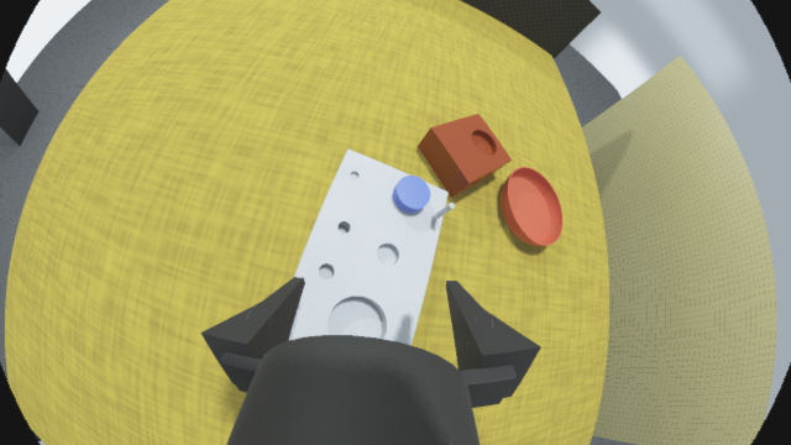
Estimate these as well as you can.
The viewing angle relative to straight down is 25°.
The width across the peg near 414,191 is 2.8 cm.
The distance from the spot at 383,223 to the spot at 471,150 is 10.7 cm.
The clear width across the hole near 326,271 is 1.1 cm.
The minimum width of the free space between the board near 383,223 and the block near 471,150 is 1.3 cm.
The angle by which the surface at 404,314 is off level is 0°.
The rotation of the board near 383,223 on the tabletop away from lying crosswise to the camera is 74°.
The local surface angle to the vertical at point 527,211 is 90°.
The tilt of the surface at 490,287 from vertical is 90°.
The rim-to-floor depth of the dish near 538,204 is 1.6 cm.
